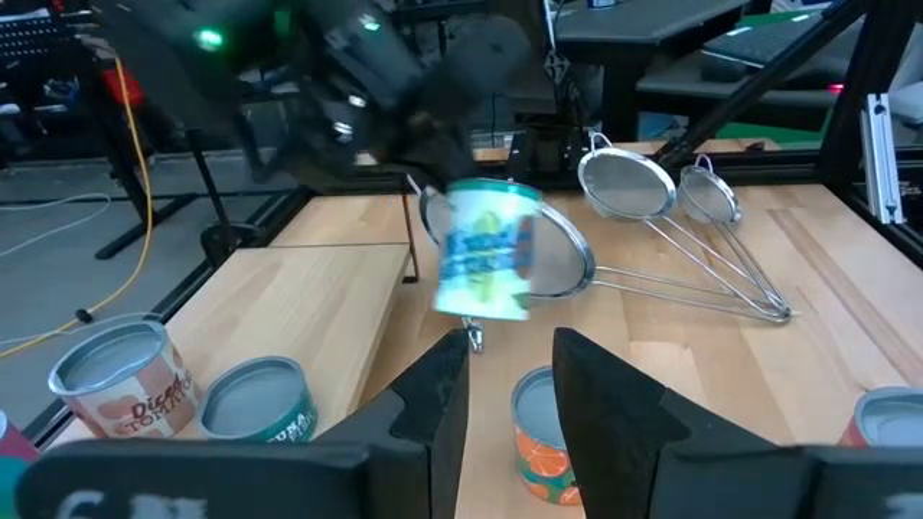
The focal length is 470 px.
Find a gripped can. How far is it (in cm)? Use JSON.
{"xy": [485, 258], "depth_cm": 27.8}
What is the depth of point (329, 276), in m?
0.446
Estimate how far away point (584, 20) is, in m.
0.998
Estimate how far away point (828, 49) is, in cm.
69.0
